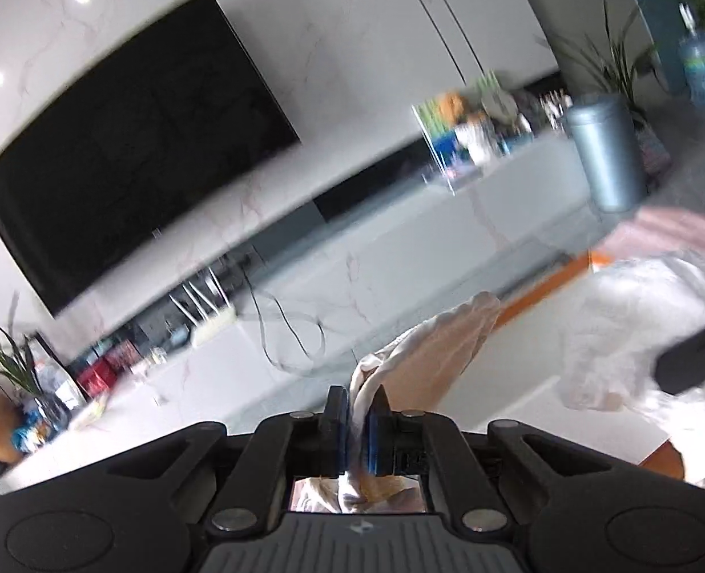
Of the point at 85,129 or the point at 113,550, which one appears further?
the point at 85,129

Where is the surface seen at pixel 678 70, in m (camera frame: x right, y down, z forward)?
(1.788, -1.206, 1.594)

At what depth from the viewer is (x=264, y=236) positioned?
1583mm

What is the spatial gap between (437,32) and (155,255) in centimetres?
138.7

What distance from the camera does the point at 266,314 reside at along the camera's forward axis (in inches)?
55.37

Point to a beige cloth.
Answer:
[430, 355]

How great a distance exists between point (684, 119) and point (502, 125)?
1.159 m

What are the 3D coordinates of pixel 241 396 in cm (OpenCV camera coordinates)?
(-41.0, 40.2, 149.2)

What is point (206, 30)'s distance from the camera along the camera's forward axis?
118.1 centimetres

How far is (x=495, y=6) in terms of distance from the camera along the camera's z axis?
1388mm

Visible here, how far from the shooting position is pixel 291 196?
154.8 cm

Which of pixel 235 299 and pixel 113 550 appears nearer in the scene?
pixel 113 550

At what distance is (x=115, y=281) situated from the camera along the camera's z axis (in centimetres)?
151.7

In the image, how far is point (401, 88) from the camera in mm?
1469

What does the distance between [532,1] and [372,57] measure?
31.35 inches

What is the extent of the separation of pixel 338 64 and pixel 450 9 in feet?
1.682

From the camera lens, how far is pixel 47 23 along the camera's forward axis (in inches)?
43.27
